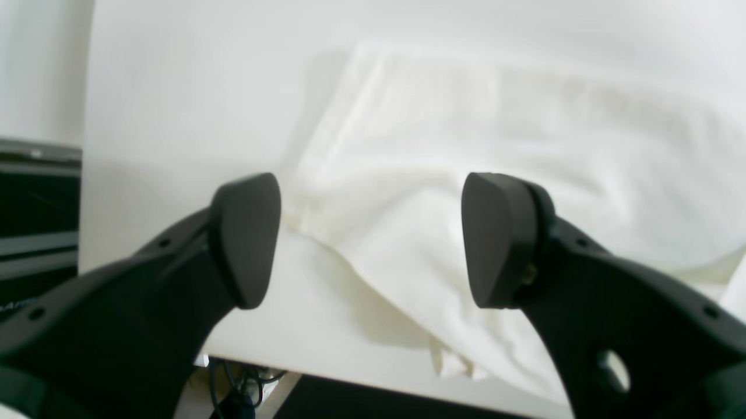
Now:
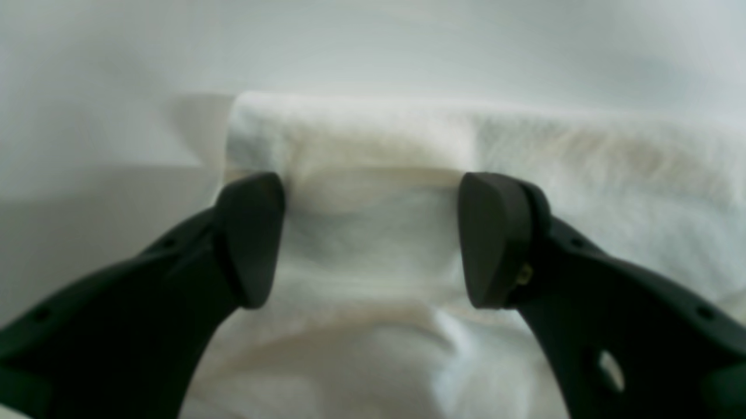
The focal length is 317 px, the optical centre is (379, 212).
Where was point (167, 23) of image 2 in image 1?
[323, 38]
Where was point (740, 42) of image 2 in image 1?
[683, 42]
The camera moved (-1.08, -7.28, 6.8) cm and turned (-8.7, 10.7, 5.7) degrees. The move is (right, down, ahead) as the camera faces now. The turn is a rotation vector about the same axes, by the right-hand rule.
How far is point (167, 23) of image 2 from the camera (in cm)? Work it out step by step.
Same point in image 1: (323, 38)
Lens distortion: small
Corrected for the turn = (323, 38) rotated by (8.7, -10.7, -5.7) degrees = (226, -34)
Parallax in x = 226 - 167 = 59 px
Pixels from centre = 226 - 379 = -153 px
Depth = (focal length * move right - pixels from centre * move ahead) / parallax = (317 * (-1.08) - (-153) * 6.8) / 59 = (-342.36 - (-1040.4)) / 59 = 698.04 / 59 = 11.8 cm
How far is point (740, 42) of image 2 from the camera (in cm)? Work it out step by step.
Same point in image 1: (683, 42)
Lens distortion: too large to triangulate
Depth ~ 11.5 cm
